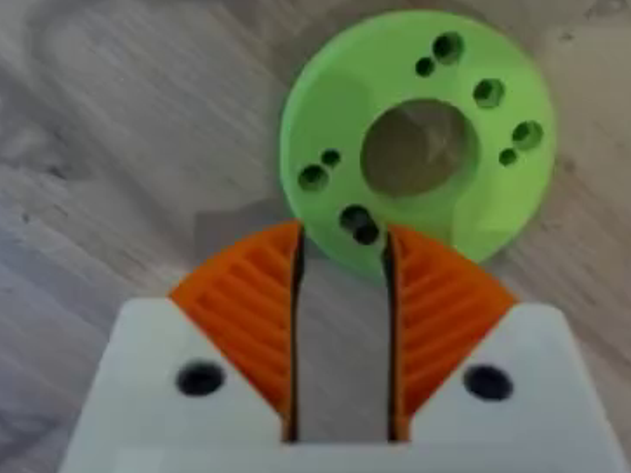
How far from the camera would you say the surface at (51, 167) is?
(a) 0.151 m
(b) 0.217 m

(b)

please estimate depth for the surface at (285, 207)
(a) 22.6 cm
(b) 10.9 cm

(a)

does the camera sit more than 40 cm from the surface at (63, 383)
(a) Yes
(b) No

(b)

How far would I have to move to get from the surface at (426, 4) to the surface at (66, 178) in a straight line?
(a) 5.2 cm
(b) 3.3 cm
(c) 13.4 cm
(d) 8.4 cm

(c)

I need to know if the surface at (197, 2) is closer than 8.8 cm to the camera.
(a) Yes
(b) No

(b)

